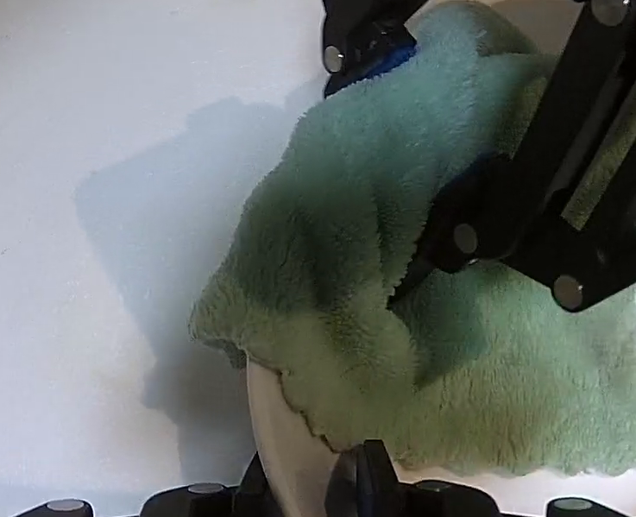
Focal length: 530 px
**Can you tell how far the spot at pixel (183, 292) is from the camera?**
188 millimeters

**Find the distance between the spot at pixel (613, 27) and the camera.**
78 millimeters

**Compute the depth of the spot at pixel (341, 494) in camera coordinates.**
124 millimeters

